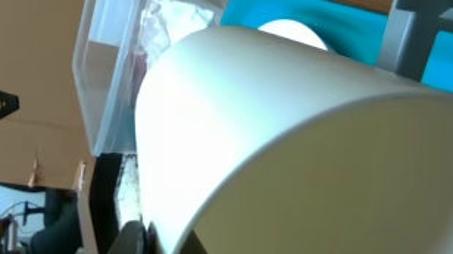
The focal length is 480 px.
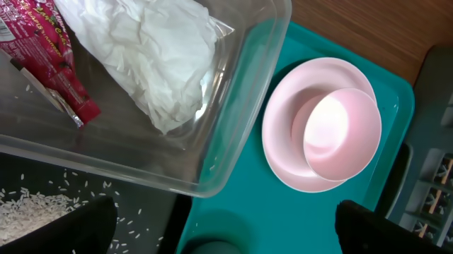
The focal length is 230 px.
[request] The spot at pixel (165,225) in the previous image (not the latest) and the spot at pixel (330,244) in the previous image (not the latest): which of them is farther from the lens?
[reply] spot at pixel (330,244) in the previous image (not the latest)
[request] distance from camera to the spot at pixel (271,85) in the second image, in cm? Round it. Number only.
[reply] 30
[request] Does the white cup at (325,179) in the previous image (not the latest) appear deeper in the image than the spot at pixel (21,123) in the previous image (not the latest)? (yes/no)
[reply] no
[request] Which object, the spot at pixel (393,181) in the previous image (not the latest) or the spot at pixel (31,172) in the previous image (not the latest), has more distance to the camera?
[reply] spot at pixel (31,172) in the previous image (not the latest)
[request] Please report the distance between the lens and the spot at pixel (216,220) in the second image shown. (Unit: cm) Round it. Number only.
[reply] 31
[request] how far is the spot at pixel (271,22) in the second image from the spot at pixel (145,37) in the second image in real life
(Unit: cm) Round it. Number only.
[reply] 12
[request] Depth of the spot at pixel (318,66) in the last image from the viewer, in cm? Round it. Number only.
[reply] 31
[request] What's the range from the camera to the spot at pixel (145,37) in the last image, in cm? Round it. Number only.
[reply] 21
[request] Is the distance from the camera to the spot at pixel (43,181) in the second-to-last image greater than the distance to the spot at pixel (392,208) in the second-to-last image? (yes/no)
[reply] yes
